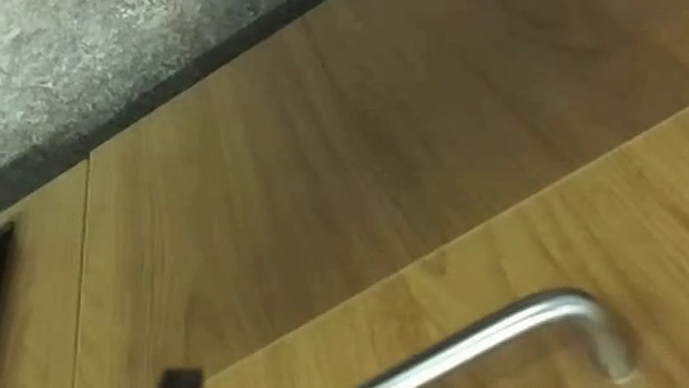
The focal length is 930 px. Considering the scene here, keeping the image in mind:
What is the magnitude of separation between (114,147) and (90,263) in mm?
180

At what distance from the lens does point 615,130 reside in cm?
51.3

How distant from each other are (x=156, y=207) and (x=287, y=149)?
0.116 metres

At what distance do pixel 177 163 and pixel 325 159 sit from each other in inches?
6.55

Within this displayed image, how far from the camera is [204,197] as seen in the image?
0.683m

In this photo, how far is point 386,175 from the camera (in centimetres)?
58.7

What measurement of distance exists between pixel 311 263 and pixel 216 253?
0.299 feet

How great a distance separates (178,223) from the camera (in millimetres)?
672

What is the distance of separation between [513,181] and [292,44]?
1.161ft

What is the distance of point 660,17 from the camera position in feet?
1.885

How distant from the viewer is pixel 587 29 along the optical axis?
0.604 metres

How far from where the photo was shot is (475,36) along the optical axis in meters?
0.671

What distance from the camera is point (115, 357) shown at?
57.5 centimetres

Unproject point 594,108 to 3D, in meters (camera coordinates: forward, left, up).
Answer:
(0.538, -0.138, 0.047)

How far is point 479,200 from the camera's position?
0.522 metres

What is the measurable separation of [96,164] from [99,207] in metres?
0.085

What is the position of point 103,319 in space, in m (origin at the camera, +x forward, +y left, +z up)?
(0.619, 0.165, -0.085)

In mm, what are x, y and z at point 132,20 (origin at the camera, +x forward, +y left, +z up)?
(954, 218, 176)
